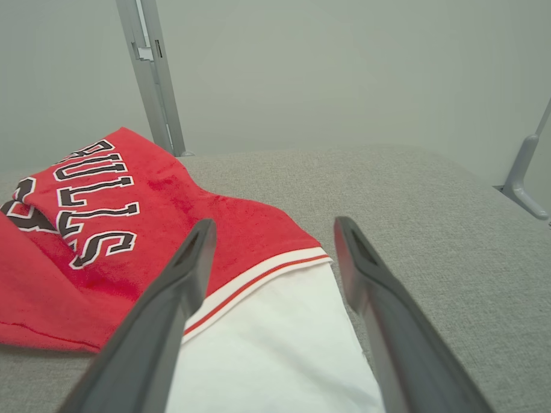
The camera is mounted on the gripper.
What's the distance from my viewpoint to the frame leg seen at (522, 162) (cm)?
It's 87.2 cm away.

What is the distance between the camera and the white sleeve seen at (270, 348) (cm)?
About 18.7 cm from the camera.

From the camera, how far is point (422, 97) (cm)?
That's 75.1 cm.

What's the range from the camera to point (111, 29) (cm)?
58.4 cm or so.

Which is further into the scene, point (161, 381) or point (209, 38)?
Point (209, 38) is farther.

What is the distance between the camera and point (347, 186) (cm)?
Point (347, 186) sits about 35.4 cm away.

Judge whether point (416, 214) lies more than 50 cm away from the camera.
no

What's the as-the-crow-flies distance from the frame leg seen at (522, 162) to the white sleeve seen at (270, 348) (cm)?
It's about 102.3 cm.

